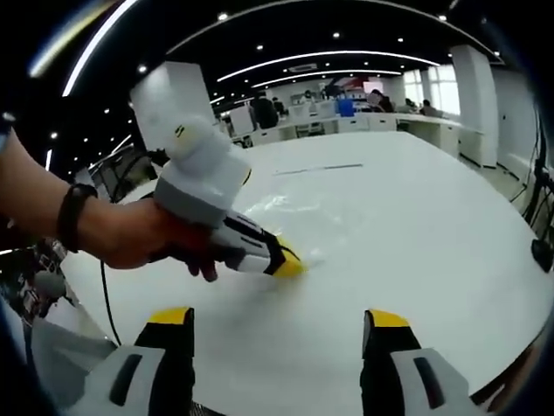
Prompt: If I'm looking through this camera, how far away is pixel (301, 121) in meters? Format: JSON
Response: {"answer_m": 2.18}

Prompt: Tell me the distance between pixel (162, 122) and pixel (375, 79). Give it in meters. Format: JSON
Response: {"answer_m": 5.60}

Prompt: I'm checking: pixel (296, 279) further than 0.36 m from the camera? Format: JSON
Response: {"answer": false}

Prompt: Which lies at a shorter distance from the camera: pixel (162, 122) or pixel (382, 205)? Format: JSON
Response: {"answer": "pixel (382, 205)"}

Prompt: Using depth, how far is pixel (257, 112) from pixel (301, 121) in meters? Format: JSON
Response: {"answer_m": 0.61}

Prompt: What depth would a depth sensor at the camera report for pixel (257, 112) in meters? Format: JSON
Response: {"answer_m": 2.21}

Prompt: How far away does pixel (304, 210) sit from the point where this was shot in meters? Format: JSON
Response: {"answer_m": 0.36}

Prompt: What depth does the camera see pixel (375, 79) at in meters? Format: JSON
Response: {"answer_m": 3.90}

